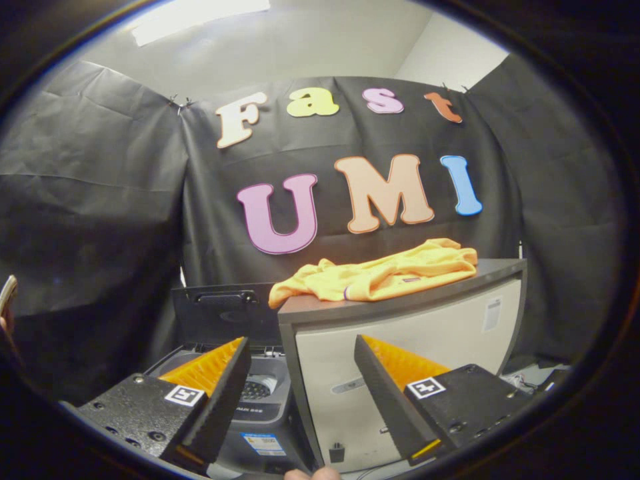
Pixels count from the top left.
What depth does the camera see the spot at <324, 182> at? It's 74.1 cm away.
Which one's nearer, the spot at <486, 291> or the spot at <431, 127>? Going with the spot at <486, 291>.
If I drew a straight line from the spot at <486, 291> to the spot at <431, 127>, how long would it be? Close to 84.8 cm.
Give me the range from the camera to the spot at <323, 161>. Somewhere near 74.2 cm.
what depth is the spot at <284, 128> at Roughly 76.2 cm.
